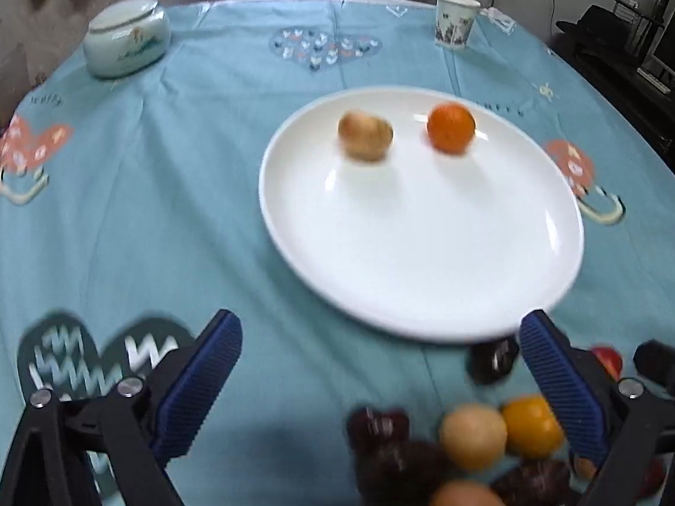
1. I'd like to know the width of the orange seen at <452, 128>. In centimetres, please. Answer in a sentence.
A grasp on the orange seen at <452, 128> requires a jaw opening of about 4.4 cm.
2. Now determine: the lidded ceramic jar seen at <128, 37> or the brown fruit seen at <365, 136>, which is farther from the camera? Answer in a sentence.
Between the lidded ceramic jar seen at <128, 37> and the brown fruit seen at <365, 136>, the greater distance from the camera belongs to the lidded ceramic jar.
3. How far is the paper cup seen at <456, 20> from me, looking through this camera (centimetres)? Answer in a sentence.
Seen from the camera, the paper cup seen at <456, 20> lies at a depth of 49.7 cm.
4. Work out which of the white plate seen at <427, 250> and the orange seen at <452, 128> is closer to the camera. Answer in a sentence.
Out of the white plate seen at <427, 250> and the orange seen at <452, 128>, closest to the camera is the white plate.
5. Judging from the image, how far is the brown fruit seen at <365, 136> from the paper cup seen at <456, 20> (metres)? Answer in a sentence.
The direct distance between the brown fruit seen at <365, 136> and the paper cup seen at <456, 20> works out to 0.345 m.
